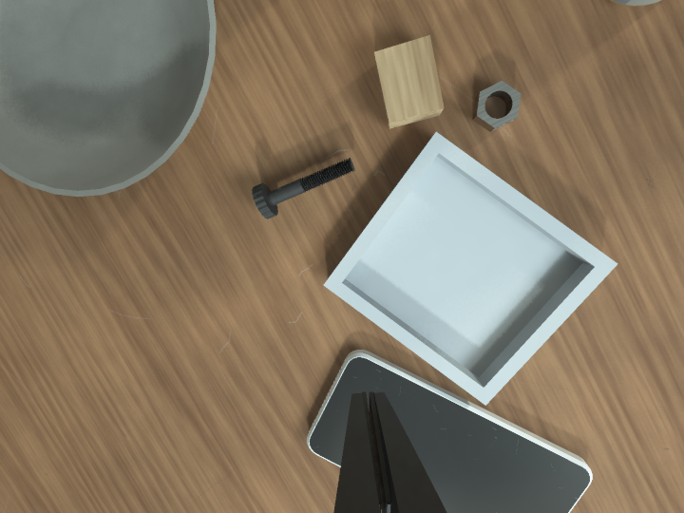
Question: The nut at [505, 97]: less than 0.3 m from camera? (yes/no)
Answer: yes

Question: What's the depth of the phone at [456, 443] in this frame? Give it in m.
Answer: 0.211 m

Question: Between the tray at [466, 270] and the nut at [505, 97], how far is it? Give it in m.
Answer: 0.090 m

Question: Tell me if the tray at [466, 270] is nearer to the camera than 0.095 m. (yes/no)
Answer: no

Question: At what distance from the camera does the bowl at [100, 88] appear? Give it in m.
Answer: 0.211 m

